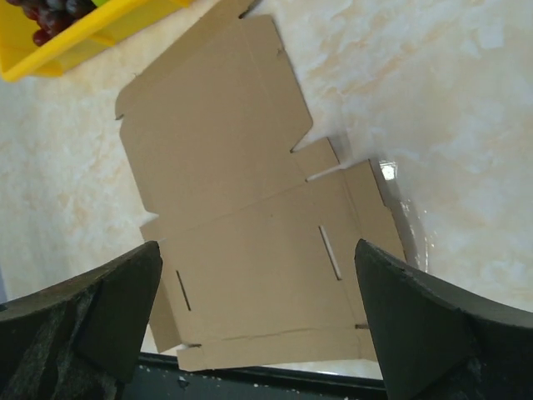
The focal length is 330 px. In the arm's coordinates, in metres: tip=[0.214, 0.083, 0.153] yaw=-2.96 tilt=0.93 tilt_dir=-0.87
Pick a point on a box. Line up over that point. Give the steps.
Box: pixel (260, 225)
Spot straight below the gripper: (355, 212)
Error right in the image ≈ -0.094 m
Error up in the image ≈ -0.021 m
Image right, in the arm's axes = (cos(yaw), sin(yaw)) = (cos(-2.96), sin(-2.96)) = (-0.984, -0.181)
Image up, in the arm's axes = (-sin(yaw), cos(yaw)) = (0.181, -0.984)
Move = error right × image right + error up × image up = -0.094 × (-0.984, -0.181) + (-0.021) × (0.181, -0.984) = (0.089, 0.038) m
New position = tip + move = (0.214, 0.083) + (0.089, 0.038) = (0.303, 0.121) m
Length of the move = √(0.089² + 0.038²) = 0.097 m
Lined up before moving (within 0.02 m)? 0.097 ≥ 0.02, so no
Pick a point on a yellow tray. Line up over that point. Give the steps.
Yellow tray: pixel (119, 18)
Spot straight below the gripper: (355, 212)
Error right in the image ≈ -0.236 m
Error up in the image ≈ 0.187 m
Image right, in the arm's axes = (cos(yaw), sin(yaw)) = (cos(-2.96), sin(-2.96)) = (-0.984, -0.181)
Image up, in the arm's axes = (-sin(yaw), cos(yaw)) = (0.181, -0.984)
Move = error right × image right + error up × image up = -0.236 × (-0.984, -0.181) + 0.187 × (0.181, -0.984) = (0.266, -0.141) m
New position = tip + move = (0.214, 0.083) + (0.266, -0.141) = (0.480, -0.058) m
Length of the move = √(0.266² + (-0.141)²) = 0.301 m
Lined up before moving (within 0.02 m)? 0.301 ≥ 0.02, so no
